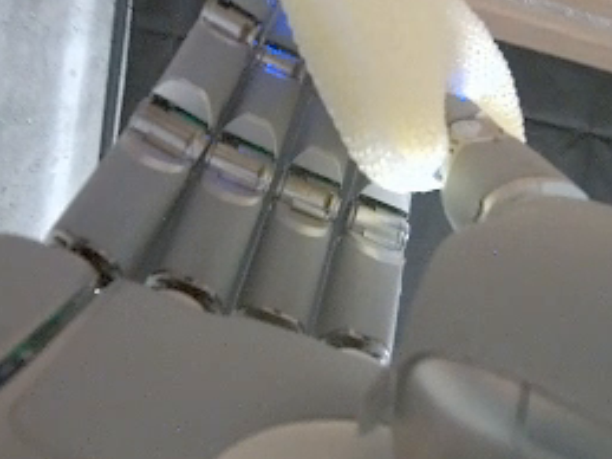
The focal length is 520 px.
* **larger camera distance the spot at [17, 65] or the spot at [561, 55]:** The spot at [561, 55]
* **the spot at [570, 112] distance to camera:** 0.72 metres
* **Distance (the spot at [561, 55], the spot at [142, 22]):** 0.57 metres
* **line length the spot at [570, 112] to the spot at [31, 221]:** 0.75 metres
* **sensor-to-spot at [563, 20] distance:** 0.48 metres
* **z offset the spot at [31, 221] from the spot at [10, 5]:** 0.17 metres
